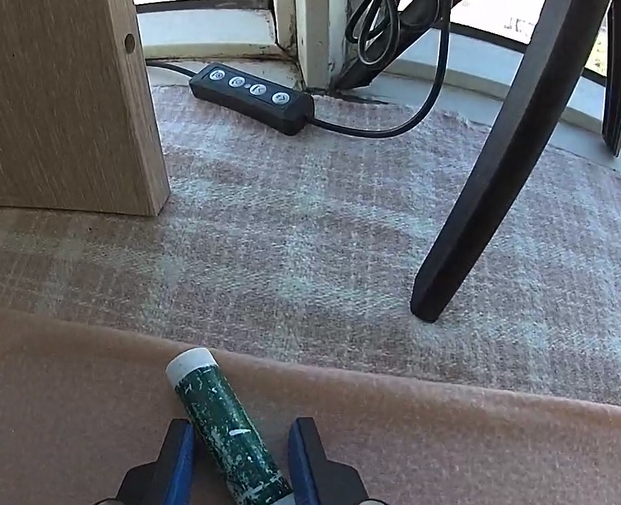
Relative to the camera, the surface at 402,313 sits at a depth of 15 cm.
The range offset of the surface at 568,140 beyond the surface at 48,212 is 5 cm.
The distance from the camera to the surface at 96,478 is 11 cm.
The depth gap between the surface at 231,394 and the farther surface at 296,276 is 4 cm.
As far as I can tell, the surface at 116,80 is 12 cm from the camera.
